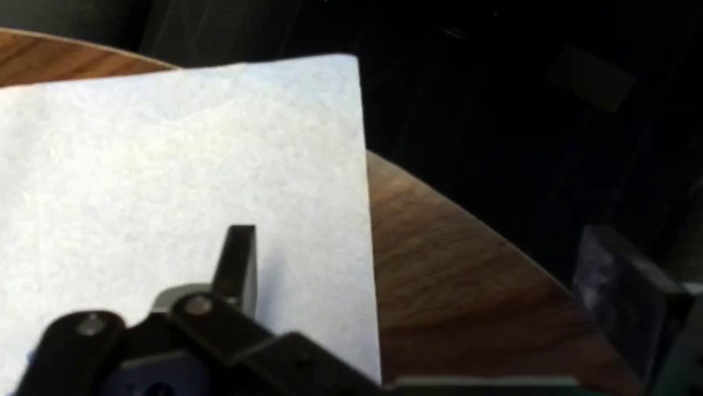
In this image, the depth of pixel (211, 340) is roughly 10 centimeters.
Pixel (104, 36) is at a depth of 108 centimeters.
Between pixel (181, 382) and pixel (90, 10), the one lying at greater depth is pixel (90, 10).
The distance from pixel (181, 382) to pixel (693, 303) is 10 centimeters.
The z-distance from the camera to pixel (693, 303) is 12 centimeters.
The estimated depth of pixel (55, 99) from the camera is 21 centimeters.
